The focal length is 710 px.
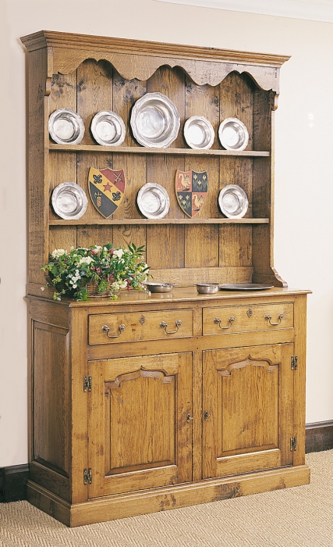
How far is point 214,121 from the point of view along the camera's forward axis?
411 cm

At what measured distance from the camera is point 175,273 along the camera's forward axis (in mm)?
4043

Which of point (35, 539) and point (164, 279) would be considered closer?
point (35, 539)

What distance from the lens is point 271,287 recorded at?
3.96 meters

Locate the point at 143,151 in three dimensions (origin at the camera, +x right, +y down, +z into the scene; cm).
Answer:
(-12, -64, 374)

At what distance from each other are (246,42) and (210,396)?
207cm

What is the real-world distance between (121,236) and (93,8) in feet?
3.99

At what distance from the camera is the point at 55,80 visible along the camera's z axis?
369 centimetres

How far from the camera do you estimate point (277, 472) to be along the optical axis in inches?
151

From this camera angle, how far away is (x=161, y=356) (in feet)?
11.6

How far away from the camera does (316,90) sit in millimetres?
4395

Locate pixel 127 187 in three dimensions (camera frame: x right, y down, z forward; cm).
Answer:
(-21, -47, 390)

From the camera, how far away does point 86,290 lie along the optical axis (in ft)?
11.1

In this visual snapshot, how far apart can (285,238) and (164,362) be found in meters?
1.31

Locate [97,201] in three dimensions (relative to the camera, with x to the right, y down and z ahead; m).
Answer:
(-0.37, -0.38, 3.82)

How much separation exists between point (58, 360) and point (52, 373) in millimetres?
98

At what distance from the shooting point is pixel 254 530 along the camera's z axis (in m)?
3.32

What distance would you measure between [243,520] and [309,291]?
1239 mm

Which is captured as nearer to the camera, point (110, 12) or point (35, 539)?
point (35, 539)

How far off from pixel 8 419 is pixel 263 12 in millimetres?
2746
